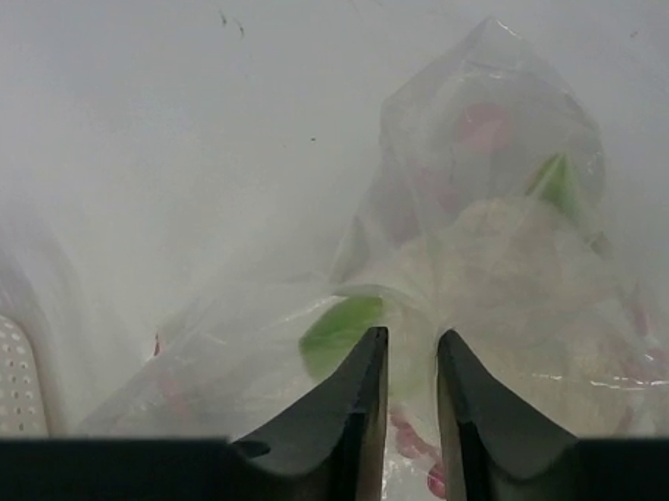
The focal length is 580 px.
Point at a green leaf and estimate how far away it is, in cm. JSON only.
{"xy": [328, 342], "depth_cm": 33.8}
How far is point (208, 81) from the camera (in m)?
0.397
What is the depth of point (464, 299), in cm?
31.2
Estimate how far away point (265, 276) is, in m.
0.365
